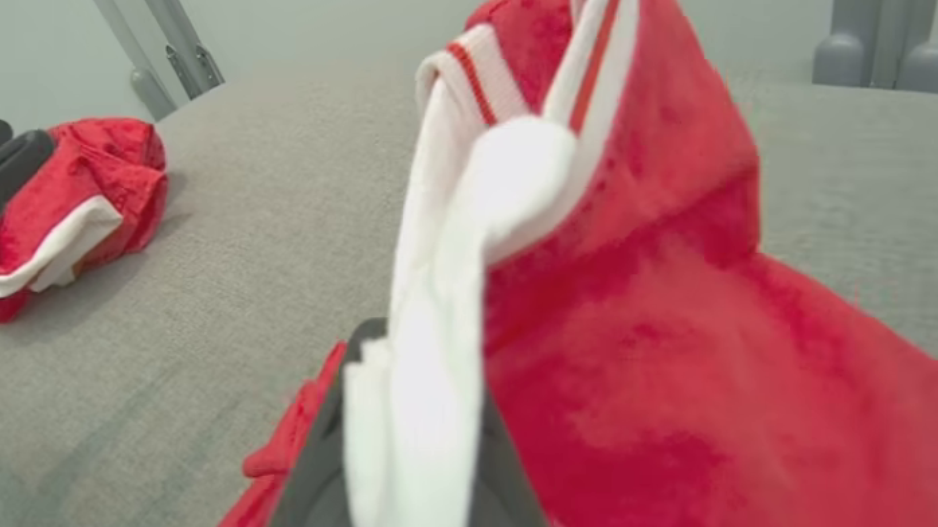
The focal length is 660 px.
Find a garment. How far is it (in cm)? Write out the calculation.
Position in the image: (79, 219)
Endpoints: (7, 320), (142, 121)
Size in pixels = sqrt((142 - 7)^2 + (320 - 121)^2) = 240 px
Actual size: about 15.1 cm
Distance from the camera = focal length * actual size / size in pixels = 660 * 15.1 / 240 = 41.5 cm
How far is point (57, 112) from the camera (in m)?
1.06
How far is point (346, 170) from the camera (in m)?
0.40
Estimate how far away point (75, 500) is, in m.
0.28
